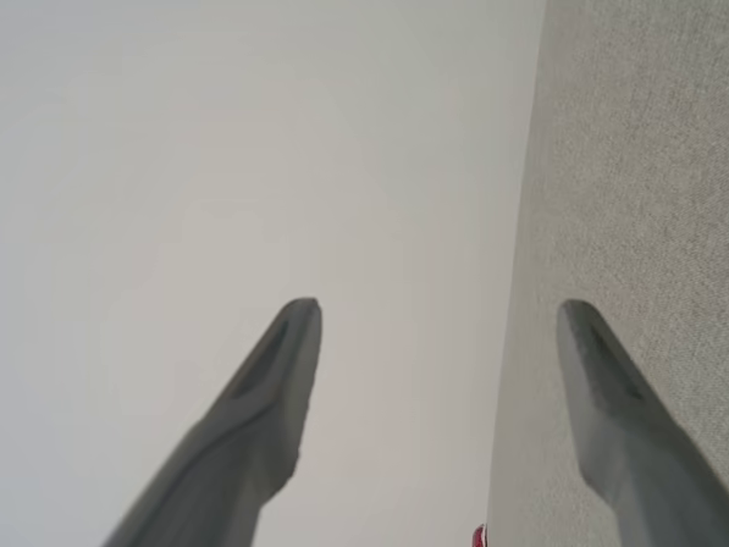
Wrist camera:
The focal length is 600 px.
Could you estimate how far the surface at (x=590, y=415) is from the camera? No need to be exact.
Approximately 0.08 m.
Which is nearer to us in this shot, the surface at (x=617, y=257) or the surface at (x=710, y=509)?
Should be the surface at (x=710, y=509).
Guess how far the surface at (x=301, y=369) is from the lens. No need to be exact.
Around 0.10 m.
How far back from the lens is the surface at (x=706, y=224)? No need to be exact.
0.17 m or so.
Which is further into the scene, the surface at (x=401, y=42) or the surface at (x=348, y=293)?
Probably the surface at (x=348, y=293).
What's the as-the-crow-flies distance from the surface at (x=617, y=257) to the surface at (x=590, y=415)? No need to be exact.
I'd say 0.17 m.
How far would I have to move to get from the surface at (x=710, y=509) to the surface at (x=348, y=293) in a straight line? No need to be exact.
0.63 m or so.
What's the straight distance from the surface at (x=301, y=369) over to the surface at (x=706, y=224)? No need to be exact.
Estimated: 0.14 m.
